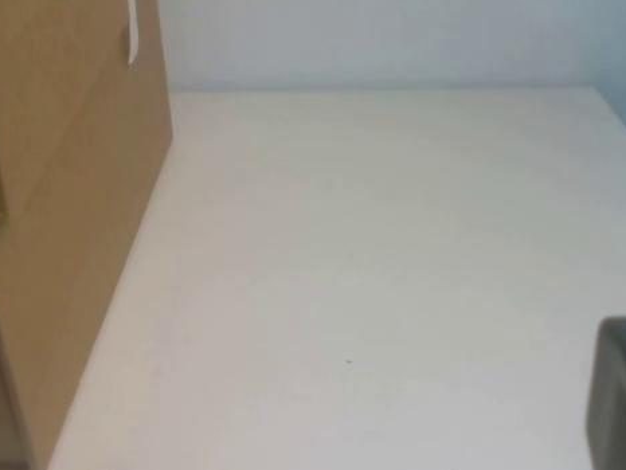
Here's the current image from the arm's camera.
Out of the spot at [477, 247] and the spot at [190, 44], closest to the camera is the spot at [477, 247].
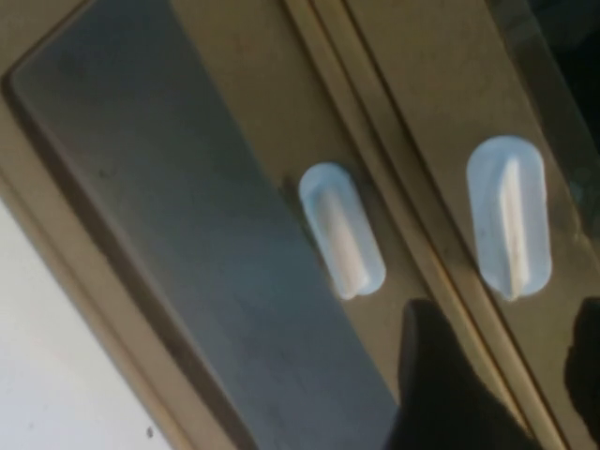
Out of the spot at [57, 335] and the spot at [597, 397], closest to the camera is the spot at [597, 397].
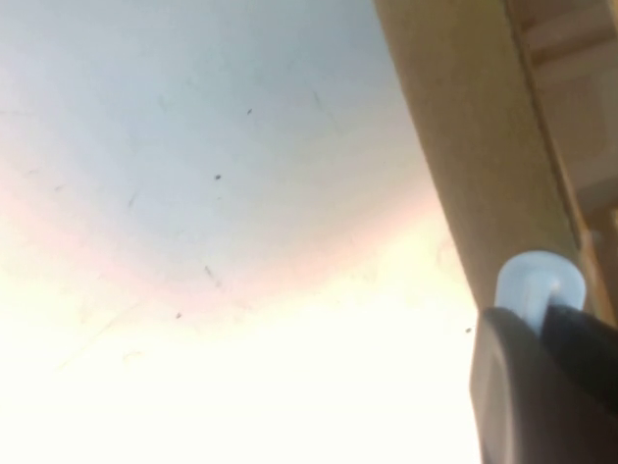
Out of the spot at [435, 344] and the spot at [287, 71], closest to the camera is the spot at [287, 71].
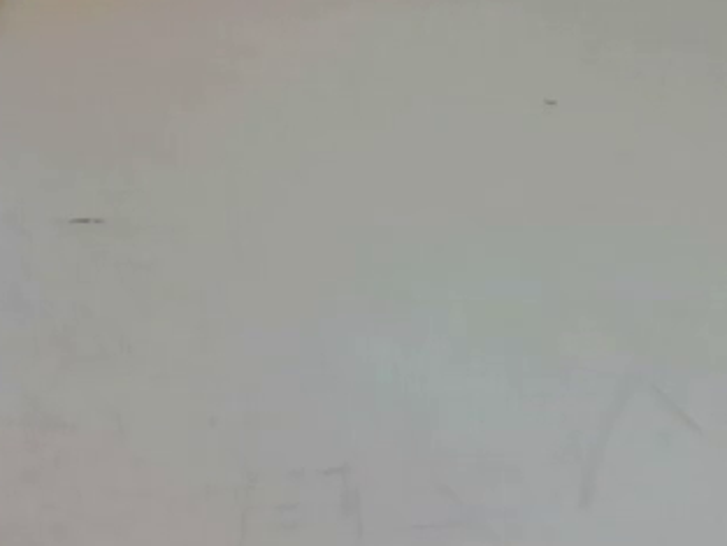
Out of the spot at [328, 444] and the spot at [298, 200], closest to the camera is the spot at [328, 444].
